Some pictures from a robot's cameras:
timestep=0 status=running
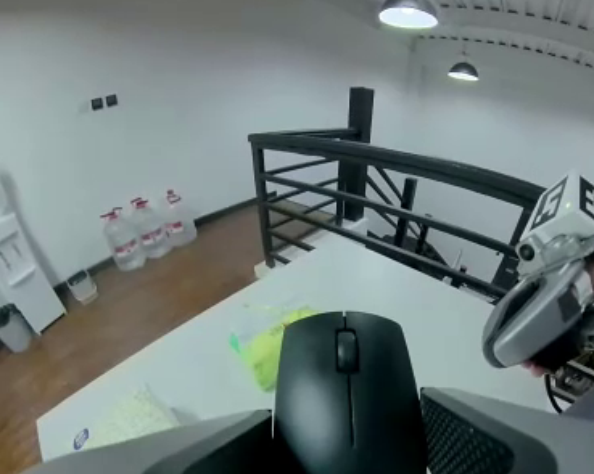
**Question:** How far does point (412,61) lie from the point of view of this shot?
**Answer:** 4.13 m

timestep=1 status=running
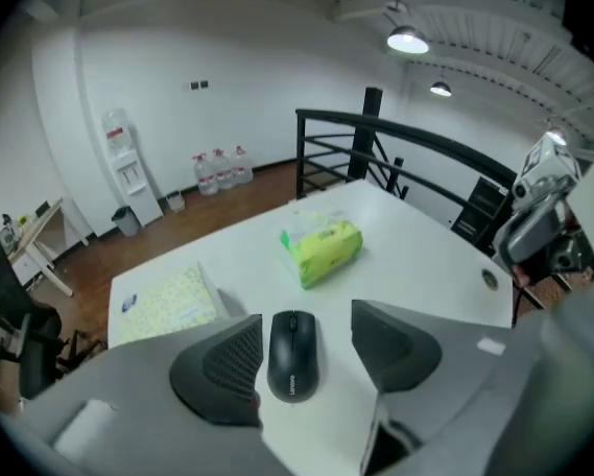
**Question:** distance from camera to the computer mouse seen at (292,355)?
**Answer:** 0.16 m

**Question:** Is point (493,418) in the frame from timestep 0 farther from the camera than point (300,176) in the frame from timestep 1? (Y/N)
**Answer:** N

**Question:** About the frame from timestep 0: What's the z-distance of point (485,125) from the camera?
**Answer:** 3.60 m

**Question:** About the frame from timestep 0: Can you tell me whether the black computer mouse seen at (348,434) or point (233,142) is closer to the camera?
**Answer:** The black computer mouse seen at (348,434)

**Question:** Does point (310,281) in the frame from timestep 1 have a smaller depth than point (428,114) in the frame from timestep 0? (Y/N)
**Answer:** Y

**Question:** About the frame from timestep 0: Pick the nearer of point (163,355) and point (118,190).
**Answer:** Point (163,355)

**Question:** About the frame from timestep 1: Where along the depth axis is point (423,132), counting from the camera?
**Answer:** 0.51 m

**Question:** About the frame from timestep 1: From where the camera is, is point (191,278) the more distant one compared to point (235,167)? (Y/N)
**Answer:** N

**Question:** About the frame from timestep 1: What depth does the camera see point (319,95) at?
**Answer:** 2.14 m

